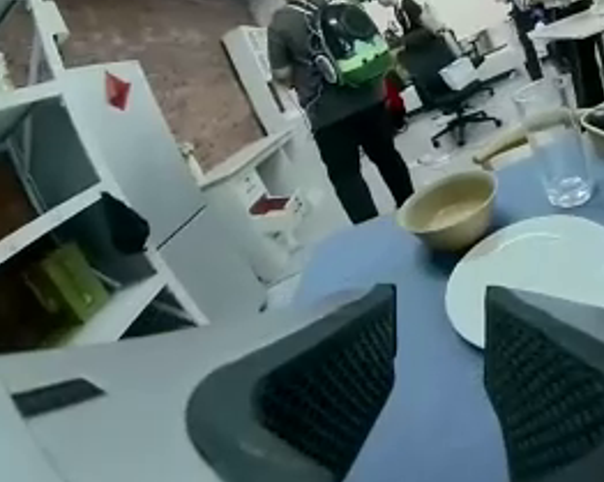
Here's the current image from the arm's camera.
Judging by eye, the bowl at (x=448, y=204) is 1.4 feet from the camera.
The camera is separated from pixel (x=436, y=162) by 8.8 feet.
From the lens, the plate at (x=538, y=261) is about 0.9 feet away.
With pixel (x=459, y=400) set to zero depth, pixel (x=231, y=300) sits at 5.7 feet.
